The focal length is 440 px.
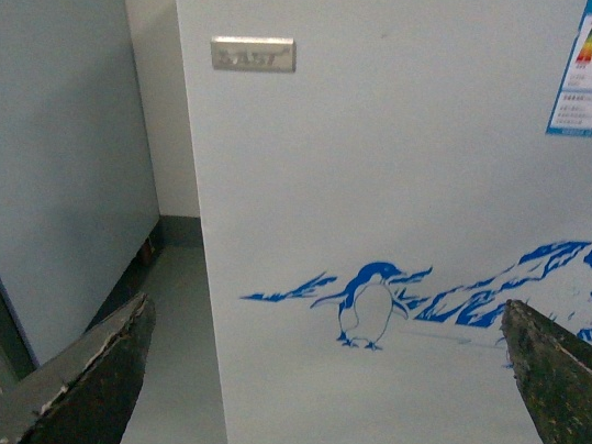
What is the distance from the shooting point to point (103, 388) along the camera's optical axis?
7.7 centimetres

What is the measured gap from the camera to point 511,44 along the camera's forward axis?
1.066 feet

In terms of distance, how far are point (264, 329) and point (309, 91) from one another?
11.49 inches

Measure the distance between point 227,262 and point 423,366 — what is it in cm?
26.1

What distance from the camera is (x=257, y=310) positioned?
51.5 cm

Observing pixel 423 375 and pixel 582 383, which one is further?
pixel 423 375

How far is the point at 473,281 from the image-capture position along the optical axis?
0.444 metres

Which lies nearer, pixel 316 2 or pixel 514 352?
pixel 514 352

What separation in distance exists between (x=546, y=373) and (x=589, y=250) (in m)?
0.390

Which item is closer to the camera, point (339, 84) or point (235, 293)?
point (339, 84)

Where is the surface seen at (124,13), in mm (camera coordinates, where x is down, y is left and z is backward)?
(-433, 357, -899)

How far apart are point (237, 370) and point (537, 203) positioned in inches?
16.07

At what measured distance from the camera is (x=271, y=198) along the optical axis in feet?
1.421

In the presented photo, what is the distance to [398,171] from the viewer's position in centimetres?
39.6

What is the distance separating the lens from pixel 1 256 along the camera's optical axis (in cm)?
62.9

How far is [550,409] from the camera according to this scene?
0.280ft

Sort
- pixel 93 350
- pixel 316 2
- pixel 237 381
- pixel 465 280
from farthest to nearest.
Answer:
pixel 237 381 → pixel 465 280 → pixel 316 2 → pixel 93 350

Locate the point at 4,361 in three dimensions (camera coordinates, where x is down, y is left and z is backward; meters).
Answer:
(0.215, 0.450, -0.665)

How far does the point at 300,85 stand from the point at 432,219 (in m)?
0.174

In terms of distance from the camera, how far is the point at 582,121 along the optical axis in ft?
1.139

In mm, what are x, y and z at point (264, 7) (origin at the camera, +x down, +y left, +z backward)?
(-167, 25, -339)

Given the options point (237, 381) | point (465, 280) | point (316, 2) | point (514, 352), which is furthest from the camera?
point (237, 381)

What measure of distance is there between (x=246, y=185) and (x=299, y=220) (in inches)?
2.48
